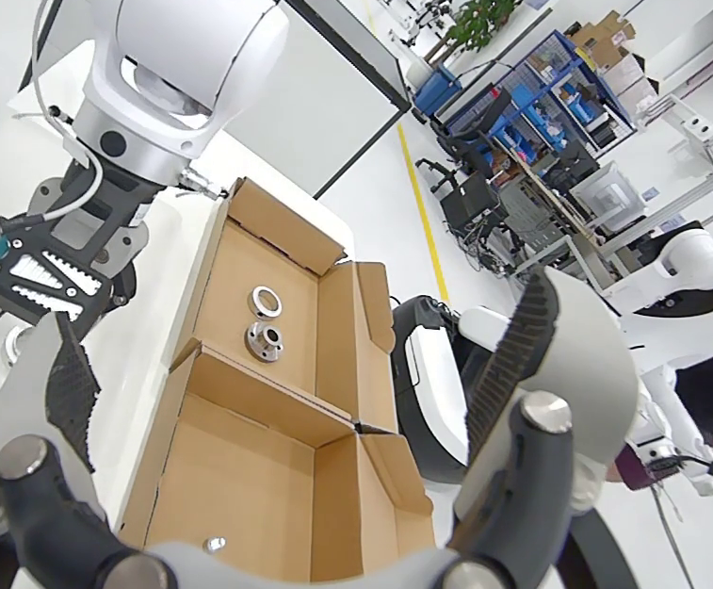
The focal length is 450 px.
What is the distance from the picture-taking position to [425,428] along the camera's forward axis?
5.438 ft

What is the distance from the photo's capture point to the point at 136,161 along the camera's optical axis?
0.262 m

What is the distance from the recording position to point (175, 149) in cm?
26.8

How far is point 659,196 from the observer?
5.023 meters

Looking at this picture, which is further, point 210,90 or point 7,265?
point 210,90

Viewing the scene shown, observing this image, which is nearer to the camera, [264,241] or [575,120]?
[264,241]

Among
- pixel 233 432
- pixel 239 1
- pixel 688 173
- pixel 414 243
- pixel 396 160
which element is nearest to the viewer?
pixel 239 1

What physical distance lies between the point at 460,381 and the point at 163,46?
169.2cm

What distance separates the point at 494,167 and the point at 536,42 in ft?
4.512

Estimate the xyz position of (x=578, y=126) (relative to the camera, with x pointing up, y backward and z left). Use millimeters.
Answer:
(1628, -4501, -2122)

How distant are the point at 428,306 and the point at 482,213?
2.424m

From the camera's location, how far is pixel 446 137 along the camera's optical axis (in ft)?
15.547

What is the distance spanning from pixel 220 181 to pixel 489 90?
465.3 cm

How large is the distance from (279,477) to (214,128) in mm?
373

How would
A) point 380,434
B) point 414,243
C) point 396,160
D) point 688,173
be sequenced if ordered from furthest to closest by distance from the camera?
point 688,173 > point 396,160 > point 414,243 > point 380,434

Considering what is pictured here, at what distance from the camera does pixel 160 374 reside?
45.4cm

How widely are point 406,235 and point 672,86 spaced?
18.150 ft

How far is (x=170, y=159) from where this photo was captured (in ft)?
0.897

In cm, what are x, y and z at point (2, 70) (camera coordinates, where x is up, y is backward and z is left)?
(79.2, -144.6, 125.2)

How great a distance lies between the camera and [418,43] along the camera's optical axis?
19.881 ft

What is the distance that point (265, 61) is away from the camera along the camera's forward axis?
0.258 meters

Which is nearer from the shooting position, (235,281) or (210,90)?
(210,90)

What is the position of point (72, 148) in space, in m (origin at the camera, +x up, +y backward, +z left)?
(0.088, -0.256, 0.172)
